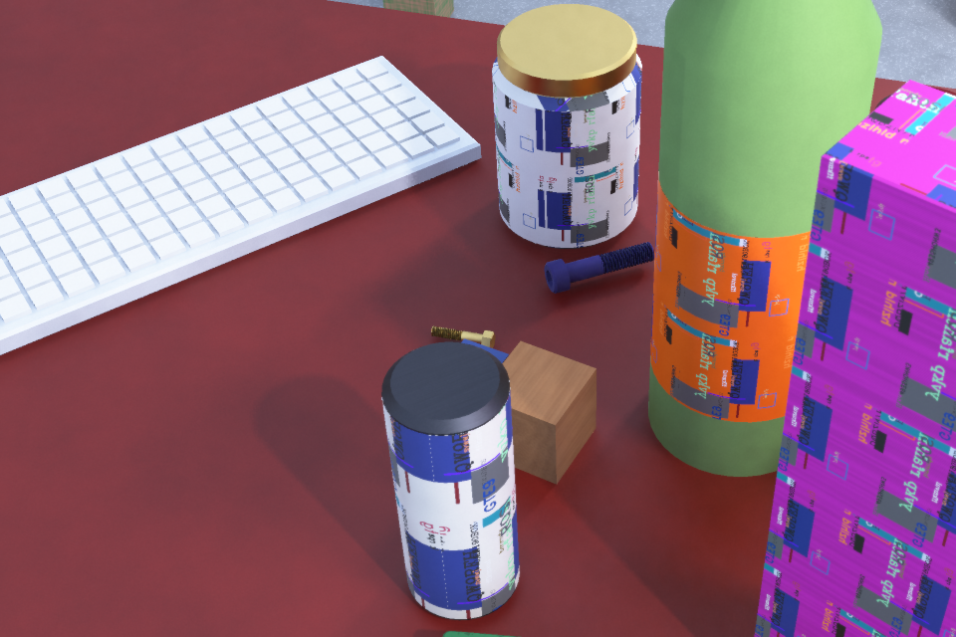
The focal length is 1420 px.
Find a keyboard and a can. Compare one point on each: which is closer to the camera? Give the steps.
Keyboard: at (214, 194), depth: about 87.7 cm
Can: at (454, 477), depth: about 58.2 cm
Comparison: 58.2 < 87.7
Closer: can
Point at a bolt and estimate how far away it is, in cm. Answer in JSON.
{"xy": [468, 335], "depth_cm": 78.5}
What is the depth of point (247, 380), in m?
0.778
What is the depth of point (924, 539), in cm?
48.6
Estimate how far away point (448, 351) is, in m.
0.593
